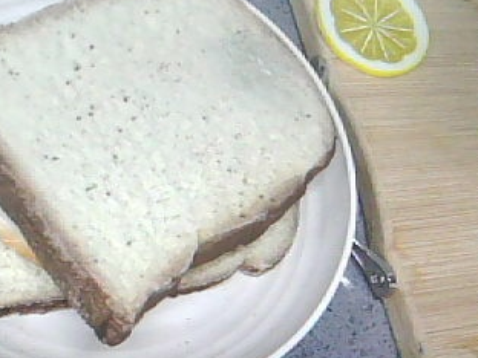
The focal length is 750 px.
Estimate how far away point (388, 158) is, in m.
0.33
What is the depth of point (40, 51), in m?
0.25
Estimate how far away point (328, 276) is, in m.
0.29
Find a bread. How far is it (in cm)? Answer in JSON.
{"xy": [141, 124], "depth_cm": 25.8}
